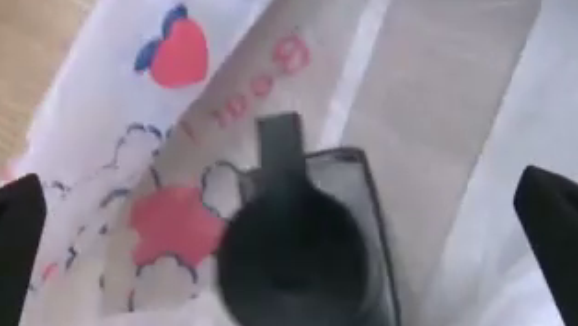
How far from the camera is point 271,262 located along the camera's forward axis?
4.70 inches

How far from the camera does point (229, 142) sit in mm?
261

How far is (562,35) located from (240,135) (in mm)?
129

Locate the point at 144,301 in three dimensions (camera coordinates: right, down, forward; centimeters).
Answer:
(-5.9, 5.7, 23.9)

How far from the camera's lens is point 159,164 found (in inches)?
10.19

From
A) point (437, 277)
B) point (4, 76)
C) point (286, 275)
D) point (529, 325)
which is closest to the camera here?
point (286, 275)

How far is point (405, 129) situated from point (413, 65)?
0.027m

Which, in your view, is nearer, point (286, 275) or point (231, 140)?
point (286, 275)

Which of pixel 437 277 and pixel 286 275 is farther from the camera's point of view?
pixel 437 277

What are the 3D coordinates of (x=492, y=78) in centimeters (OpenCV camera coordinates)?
(7.7, -3.2, 24.5)

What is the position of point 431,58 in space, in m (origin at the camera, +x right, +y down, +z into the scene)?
(0.056, -0.041, 0.253)

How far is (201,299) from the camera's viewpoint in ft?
0.770

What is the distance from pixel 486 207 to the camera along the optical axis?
23.1cm

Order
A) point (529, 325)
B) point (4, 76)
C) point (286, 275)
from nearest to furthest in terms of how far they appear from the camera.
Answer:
point (286, 275)
point (529, 325)
point (4, 76)

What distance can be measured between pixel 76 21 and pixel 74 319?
6.08 inches

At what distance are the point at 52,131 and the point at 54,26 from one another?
0.124m

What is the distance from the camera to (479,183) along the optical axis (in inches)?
9.22

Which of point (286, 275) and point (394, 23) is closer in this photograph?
point (286, 275)

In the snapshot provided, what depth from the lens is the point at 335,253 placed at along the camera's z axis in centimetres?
11.7

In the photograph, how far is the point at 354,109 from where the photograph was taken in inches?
10.02

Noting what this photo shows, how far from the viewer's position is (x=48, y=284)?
0.212 metres

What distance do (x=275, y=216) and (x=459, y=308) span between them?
0.430 feet

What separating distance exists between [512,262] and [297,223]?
0.134 meters
